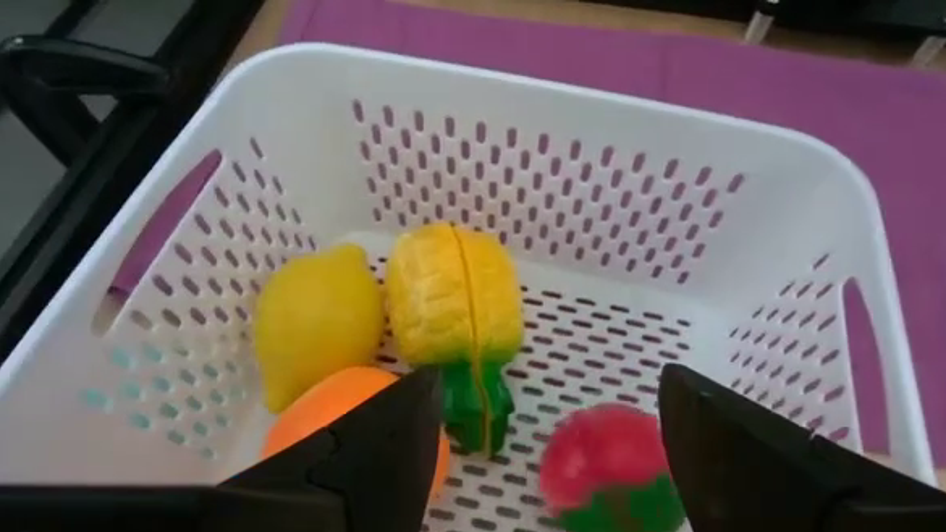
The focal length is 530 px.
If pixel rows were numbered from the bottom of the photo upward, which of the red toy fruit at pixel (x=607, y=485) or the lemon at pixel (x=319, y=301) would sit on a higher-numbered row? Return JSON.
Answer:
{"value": "the lemon"}
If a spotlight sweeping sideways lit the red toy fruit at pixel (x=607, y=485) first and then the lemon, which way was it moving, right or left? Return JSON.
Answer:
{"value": "left"}
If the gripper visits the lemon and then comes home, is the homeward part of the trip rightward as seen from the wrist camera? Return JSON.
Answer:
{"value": "yes"}
